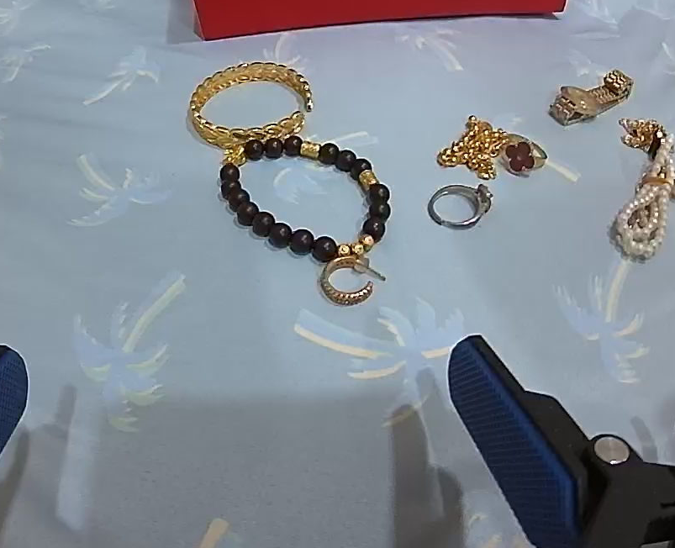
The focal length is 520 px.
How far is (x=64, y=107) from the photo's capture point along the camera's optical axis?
23.3 cm

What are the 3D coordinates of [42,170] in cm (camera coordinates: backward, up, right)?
(-20.2, 4.4, -13.2)

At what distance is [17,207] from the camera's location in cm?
18.8

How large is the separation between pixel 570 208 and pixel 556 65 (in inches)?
4.59

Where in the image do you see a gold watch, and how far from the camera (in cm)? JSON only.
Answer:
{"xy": [590, 96], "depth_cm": 23.4}

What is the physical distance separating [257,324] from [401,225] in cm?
6.4

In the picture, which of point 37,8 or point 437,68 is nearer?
point 437,68

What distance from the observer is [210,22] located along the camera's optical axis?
26.4 cm

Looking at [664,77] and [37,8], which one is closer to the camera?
[664,77]

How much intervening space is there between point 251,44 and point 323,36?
42mm

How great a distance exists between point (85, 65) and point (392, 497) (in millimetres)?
276

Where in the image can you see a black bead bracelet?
(305, 194)

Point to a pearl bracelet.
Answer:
(649, 198)

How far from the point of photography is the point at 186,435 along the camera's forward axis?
137 mm

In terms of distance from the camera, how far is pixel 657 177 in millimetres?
188

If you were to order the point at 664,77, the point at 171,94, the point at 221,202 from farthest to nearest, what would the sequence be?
the point at 664,77 > the point at 171,94 > the point at 221,202

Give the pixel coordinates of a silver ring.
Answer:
[458, 205]

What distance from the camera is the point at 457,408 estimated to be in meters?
0.119

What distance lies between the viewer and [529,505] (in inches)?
3.22

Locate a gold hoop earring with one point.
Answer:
(346, 285)

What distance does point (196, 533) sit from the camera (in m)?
0.120

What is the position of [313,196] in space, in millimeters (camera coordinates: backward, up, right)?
(-196, 30, -9)

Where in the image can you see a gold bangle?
(248,105)
